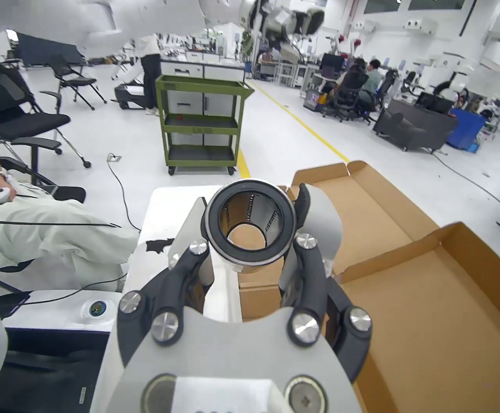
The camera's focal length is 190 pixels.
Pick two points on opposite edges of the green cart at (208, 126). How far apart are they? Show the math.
Actual size ≈ 64.6 cm
Edges: (161, 124), (241, 129)
Size in pixels = sqrt((241 - 161)^2 + (129 - 124)^2) = 80 px
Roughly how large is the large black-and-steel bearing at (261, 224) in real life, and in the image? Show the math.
Actual size ≈ 4.8 cm
Edges: (205, 213), (295, 231)
Size in pixels = sqrt((295 - 205)^2 + (231 - 213)^2) = 92 px
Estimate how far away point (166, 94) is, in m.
1.570
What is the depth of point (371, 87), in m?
3.732
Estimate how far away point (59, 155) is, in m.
1.787
